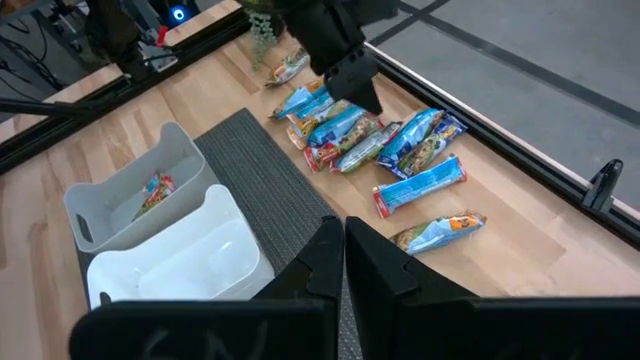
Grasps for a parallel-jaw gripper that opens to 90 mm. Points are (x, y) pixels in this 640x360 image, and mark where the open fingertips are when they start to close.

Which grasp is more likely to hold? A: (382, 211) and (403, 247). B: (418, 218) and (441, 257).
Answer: B

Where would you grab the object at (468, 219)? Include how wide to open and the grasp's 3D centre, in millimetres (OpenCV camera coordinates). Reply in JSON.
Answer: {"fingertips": [[433, 217], [451, 251]], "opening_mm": 48, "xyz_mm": [154, 68, 402]}

